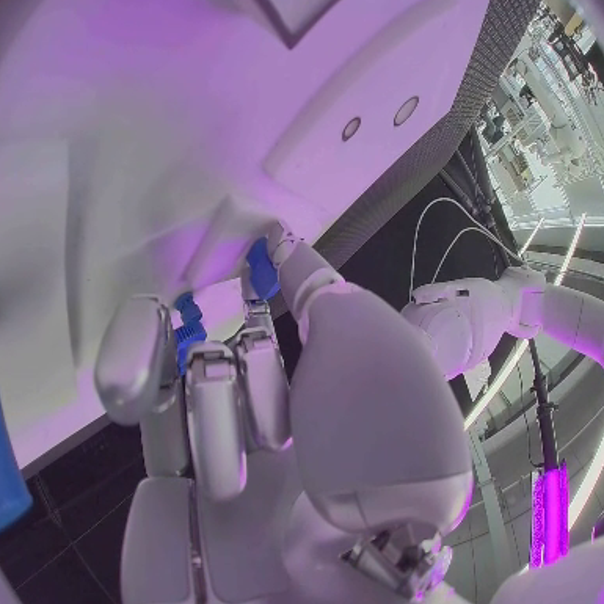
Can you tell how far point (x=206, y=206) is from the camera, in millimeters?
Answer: 83 mm or so.
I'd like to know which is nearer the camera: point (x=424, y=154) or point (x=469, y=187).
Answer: Point (x=424, y=154), by the look of it.
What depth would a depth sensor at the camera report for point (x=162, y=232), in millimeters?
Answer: About 74 mm from the camera.
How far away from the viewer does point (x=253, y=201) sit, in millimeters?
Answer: Close to 104 mm.
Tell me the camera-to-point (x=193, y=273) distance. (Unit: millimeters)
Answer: About 109 mm from the camera.
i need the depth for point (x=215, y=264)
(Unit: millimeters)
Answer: I'd say 117 mm.
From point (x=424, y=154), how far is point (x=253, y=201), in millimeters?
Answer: Around 284 mm, point to point.
